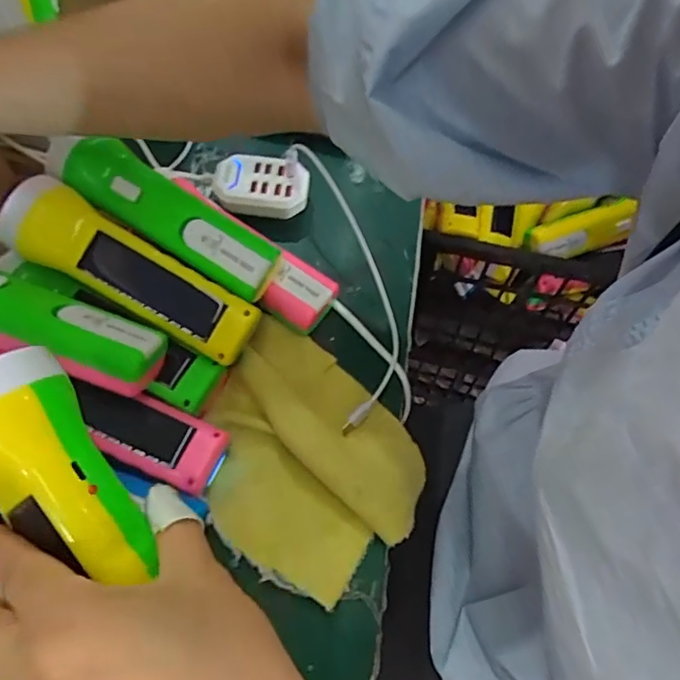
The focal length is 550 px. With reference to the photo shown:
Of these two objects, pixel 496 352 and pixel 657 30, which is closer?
pixel 657 30

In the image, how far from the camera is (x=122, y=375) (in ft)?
1.023

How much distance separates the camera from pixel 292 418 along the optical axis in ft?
1.130

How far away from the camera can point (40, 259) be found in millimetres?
344

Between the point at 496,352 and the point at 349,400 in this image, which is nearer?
the point at 349,400

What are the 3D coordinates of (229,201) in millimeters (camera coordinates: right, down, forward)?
(-87, -109, 433)

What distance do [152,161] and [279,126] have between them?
0.574 feet

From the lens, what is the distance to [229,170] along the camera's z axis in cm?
44.5

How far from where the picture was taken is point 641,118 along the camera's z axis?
0.219m

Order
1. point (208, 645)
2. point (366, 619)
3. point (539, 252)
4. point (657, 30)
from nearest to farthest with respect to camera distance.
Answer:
point (208, 645), point (657, 30), point (366, 619), point (539, 252)

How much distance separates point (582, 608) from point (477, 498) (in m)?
0.203

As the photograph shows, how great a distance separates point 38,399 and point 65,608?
7.8cm

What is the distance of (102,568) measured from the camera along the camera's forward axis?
20.2cm

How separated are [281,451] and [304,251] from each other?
0.547ft

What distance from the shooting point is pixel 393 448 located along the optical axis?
1.190 feet

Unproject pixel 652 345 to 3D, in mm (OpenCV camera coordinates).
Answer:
(105, 2, 184)

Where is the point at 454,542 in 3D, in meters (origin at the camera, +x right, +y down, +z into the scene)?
(0.093, 0.166, 0.448)

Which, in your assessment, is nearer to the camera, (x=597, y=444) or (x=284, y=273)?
(x=597, y=444)

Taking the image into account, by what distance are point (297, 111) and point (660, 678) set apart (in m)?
0.304

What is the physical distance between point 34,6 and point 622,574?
2.149 ft

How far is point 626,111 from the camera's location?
0.218m

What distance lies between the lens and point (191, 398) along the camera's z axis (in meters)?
0.346

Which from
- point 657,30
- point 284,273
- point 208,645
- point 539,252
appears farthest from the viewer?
point 539,252
